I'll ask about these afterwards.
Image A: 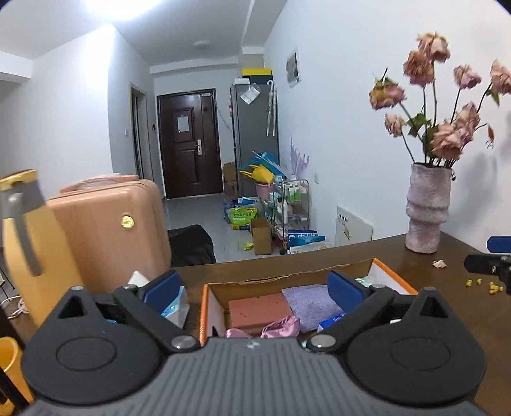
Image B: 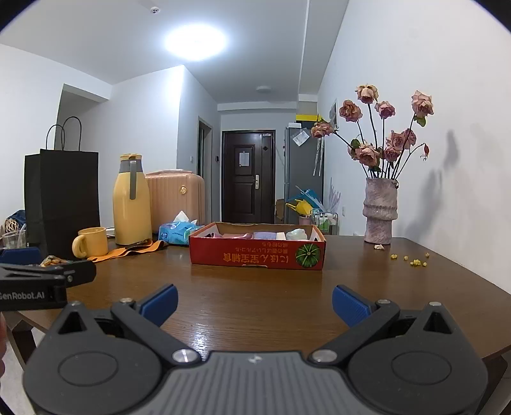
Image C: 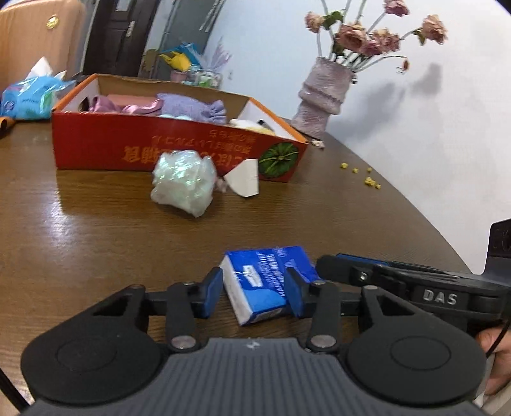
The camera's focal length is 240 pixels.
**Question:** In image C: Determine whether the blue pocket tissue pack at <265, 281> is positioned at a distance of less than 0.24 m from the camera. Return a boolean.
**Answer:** True

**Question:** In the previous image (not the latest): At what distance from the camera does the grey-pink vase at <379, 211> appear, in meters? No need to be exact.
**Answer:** 0.8 m

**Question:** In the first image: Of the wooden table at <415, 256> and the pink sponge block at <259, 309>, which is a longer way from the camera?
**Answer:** The wooden table

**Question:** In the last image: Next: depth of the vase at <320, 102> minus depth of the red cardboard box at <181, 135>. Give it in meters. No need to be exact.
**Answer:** 0.4 m

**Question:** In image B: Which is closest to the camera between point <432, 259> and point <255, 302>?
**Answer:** Point <255, 302>

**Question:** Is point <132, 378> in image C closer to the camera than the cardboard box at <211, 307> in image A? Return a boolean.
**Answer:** True

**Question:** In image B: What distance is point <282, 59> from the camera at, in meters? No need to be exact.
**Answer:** 2.7 m

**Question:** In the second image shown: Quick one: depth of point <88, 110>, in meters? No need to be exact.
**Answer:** 2.9 m

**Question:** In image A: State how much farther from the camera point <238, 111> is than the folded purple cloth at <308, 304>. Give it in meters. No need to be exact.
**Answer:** 2.4 m

